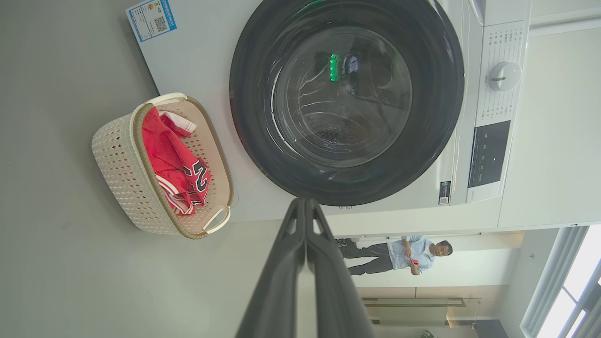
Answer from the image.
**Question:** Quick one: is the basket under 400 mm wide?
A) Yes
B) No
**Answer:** A

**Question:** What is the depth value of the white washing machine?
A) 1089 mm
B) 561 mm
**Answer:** B

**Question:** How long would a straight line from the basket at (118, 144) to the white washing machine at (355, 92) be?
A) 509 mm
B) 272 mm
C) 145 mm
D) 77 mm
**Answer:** A

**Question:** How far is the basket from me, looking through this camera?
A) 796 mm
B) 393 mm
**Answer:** B

